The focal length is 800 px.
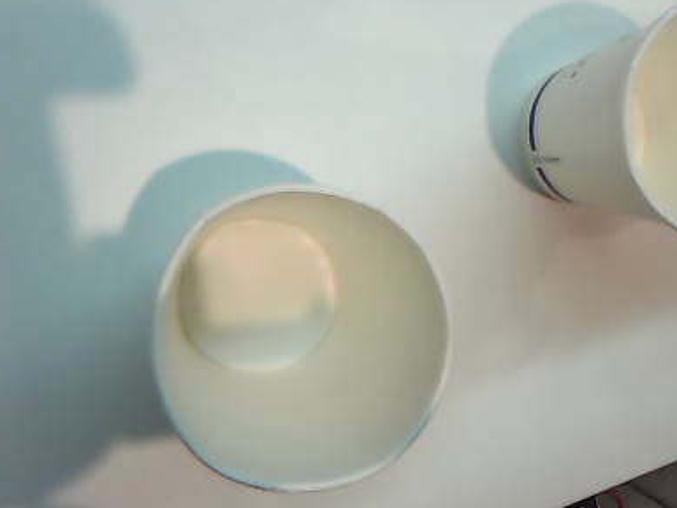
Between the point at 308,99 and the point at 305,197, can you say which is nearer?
the point at 305,197

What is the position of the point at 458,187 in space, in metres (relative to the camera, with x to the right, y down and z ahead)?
(0.043, -0.024, 0.285)

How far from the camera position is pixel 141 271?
26.2cm

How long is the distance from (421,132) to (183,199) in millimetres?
84

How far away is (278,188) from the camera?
0.610 ft

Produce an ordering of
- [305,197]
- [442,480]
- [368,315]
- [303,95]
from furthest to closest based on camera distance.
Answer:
1. [442,480]
2. [303,95]
3. [368,315]
4. [305,197]

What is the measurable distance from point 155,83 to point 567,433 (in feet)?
0.65

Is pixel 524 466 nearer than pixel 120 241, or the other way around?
pixel 120 241

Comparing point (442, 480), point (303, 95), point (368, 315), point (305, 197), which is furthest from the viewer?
point (442, 480)

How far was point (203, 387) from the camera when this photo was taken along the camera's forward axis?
0.771 feet

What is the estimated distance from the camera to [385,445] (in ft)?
0.65

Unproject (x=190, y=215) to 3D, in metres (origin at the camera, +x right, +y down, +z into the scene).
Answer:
(-0.047, -0.013, 0.264)

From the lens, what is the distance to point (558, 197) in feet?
0.95

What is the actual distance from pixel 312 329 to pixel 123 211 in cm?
7.2

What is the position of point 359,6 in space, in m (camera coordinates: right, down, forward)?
(0.007, -0.084, 0.271)

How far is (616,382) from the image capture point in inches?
12.15

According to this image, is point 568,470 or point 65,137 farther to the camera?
point 568,470

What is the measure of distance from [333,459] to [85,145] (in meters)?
0.13

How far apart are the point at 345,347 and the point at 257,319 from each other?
0.03m

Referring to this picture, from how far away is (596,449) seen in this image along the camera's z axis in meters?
0.31

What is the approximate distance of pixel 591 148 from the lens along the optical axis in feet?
0.76

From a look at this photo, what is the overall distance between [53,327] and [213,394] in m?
0.06

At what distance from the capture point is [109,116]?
0.840ft
